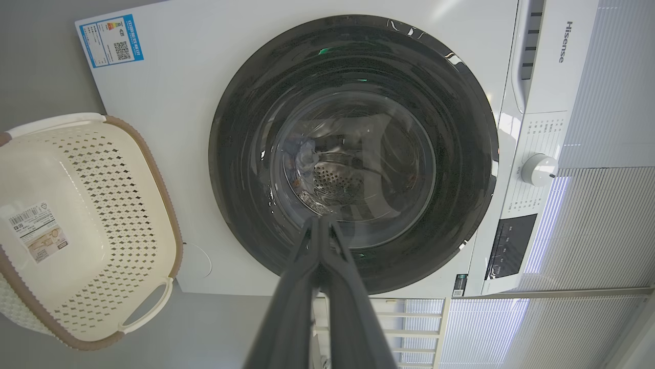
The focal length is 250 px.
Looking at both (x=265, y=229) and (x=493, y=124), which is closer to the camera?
(x=493, y=124)

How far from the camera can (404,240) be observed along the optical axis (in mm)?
445

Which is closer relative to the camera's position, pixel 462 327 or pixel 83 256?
pixel 83 256

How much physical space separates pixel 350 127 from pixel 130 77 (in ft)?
1.167

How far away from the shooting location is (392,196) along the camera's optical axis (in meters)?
0.449

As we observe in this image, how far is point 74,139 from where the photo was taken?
33.3 cm

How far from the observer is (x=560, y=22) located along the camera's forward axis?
314mm

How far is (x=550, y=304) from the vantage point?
124.0 centimetres

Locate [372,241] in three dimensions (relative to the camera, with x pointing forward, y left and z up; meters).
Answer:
(0.464, -0.085, -0.117)

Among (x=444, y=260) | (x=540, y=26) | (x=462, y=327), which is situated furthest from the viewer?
(x=462, y=327)

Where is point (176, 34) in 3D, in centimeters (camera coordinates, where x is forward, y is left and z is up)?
(34.3, 21.2, 20.3)

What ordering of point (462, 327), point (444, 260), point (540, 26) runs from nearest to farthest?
point (540, 26) < point (444, 260) < point (462, 327)

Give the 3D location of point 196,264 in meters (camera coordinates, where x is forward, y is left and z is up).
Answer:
(0.532, 0.279, -0.185)

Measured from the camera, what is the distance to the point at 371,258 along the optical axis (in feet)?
1.509

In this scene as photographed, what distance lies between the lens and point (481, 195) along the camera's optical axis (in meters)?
0.377

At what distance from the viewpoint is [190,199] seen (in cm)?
46.4

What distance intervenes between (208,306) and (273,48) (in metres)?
0.742

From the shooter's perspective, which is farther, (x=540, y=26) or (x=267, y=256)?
(x=267, y=256)

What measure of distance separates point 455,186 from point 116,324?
523mm

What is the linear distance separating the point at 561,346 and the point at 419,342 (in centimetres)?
82.1

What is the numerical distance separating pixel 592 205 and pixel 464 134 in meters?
1.172

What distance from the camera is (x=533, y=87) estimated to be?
347 millimetres

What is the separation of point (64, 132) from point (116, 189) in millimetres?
116
